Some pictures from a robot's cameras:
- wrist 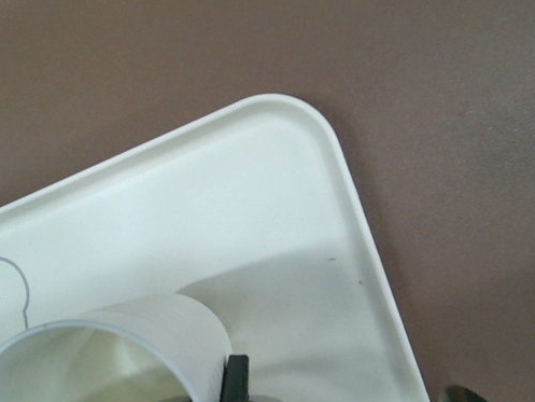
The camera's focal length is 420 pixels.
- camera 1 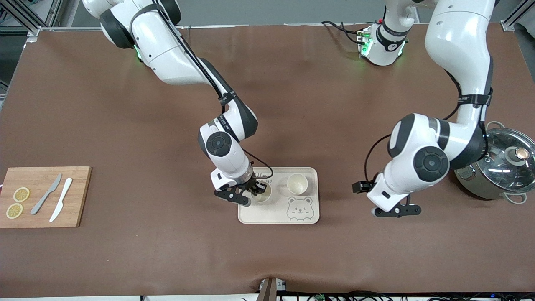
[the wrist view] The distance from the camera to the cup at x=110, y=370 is 17.6 cm.
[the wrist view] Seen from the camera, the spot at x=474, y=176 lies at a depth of 18.2 cm.
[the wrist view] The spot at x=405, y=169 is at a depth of 18.8 cm.
